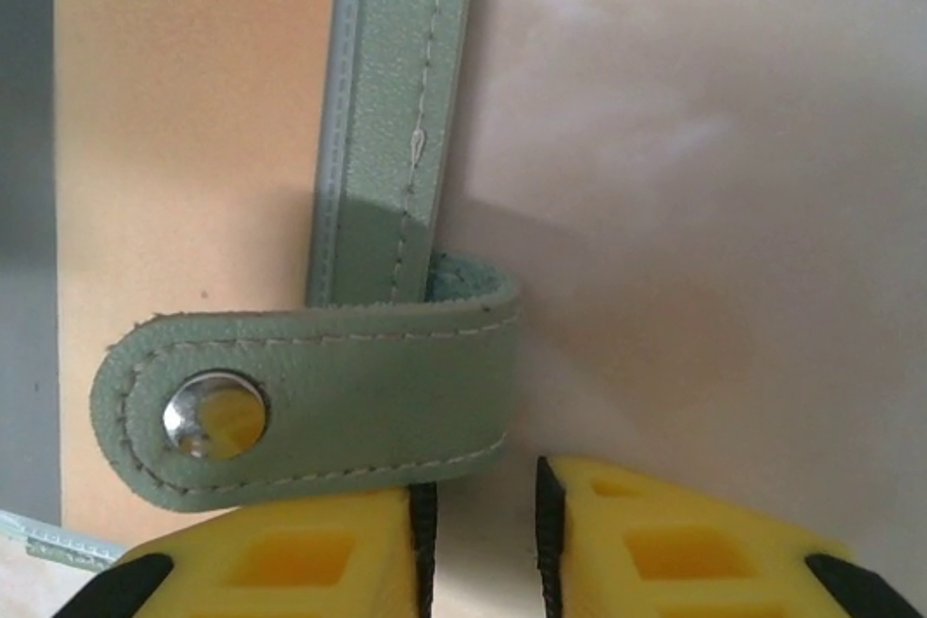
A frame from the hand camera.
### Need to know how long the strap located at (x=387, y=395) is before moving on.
Around 0.043 meters

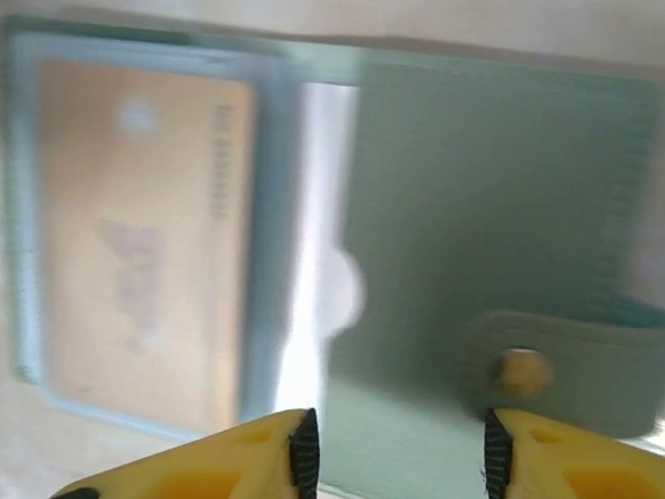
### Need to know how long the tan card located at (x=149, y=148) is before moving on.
Around 0.089 meters

